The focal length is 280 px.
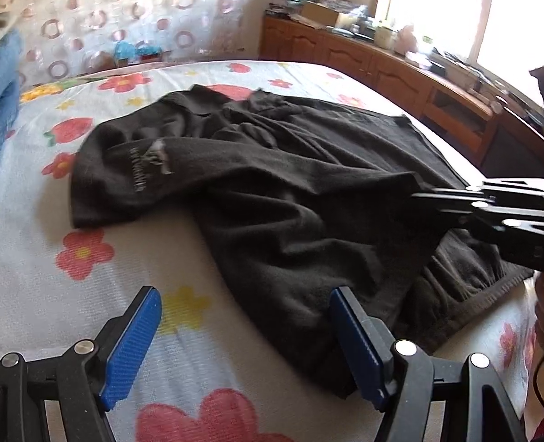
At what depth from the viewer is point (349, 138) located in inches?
9.09

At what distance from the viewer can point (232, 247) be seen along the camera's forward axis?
0.418 feet

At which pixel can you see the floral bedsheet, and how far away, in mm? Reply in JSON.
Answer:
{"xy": [25, 289], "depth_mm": 93}

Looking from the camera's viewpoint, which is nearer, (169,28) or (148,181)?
(148,181)

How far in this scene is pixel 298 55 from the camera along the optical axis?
1.483 m

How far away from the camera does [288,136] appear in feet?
0.641

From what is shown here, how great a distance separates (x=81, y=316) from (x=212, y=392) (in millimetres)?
64

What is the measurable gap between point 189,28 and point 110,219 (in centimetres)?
180.1

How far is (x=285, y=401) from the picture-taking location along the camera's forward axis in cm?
9.1

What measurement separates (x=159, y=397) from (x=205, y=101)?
8.90 inches

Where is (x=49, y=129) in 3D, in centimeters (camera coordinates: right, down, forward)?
(-19.5, -8.4, 18.3)

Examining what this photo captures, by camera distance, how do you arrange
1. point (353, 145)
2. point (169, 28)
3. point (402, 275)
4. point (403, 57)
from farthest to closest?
point (169, 28) → point (403, 57) → point (353, 145) → point (402, 275)

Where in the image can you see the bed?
[2, 316]

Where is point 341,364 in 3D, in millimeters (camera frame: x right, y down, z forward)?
(28, 54, 95)

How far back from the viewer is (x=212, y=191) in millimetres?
143

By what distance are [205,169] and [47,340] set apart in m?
0.114

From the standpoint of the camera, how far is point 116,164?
0.147 meters

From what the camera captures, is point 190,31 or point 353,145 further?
point 190,31

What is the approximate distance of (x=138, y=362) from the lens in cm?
7.9
